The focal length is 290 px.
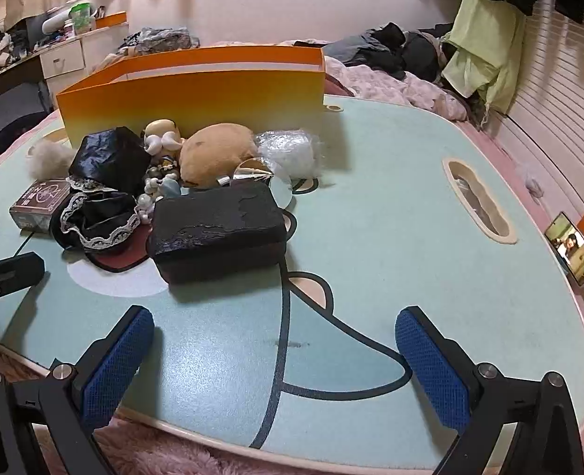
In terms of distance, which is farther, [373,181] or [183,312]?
[373,181]

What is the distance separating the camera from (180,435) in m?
0.077

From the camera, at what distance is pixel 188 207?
0.389 feet

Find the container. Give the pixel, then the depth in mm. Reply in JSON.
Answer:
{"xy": [200, 100], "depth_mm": 170}

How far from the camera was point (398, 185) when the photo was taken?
0.615 feet

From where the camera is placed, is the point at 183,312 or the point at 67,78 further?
the point at 67,78

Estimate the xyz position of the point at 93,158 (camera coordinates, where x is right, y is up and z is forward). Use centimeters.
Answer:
(-10.9, 4.3, 12.8)

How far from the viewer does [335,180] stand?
18.6 cm

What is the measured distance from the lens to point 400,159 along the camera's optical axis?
0.703 feet

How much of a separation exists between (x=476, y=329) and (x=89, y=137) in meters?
0.232

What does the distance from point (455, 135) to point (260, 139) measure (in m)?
0.229

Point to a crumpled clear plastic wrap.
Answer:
[289, 152]

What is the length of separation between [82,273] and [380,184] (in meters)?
0.189

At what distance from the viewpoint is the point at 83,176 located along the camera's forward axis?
0.124 m

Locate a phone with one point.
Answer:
(572, 248)

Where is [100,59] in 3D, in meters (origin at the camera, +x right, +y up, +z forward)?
(-0.968, 0.915, 1.024)

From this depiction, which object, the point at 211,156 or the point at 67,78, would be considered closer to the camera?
the point at 211,156

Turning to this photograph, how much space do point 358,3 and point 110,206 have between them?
4.695 feet

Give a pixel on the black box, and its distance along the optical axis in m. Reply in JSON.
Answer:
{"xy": [219, 232], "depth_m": 0.110}

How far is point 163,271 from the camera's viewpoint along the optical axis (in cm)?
10.9

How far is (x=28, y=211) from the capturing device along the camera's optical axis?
0.126m
